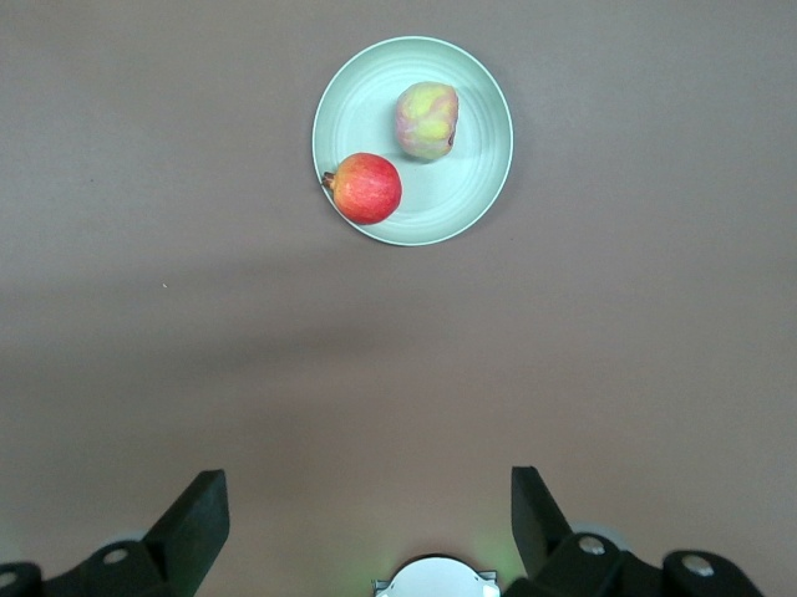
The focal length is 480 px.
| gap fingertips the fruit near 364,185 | 15 in |
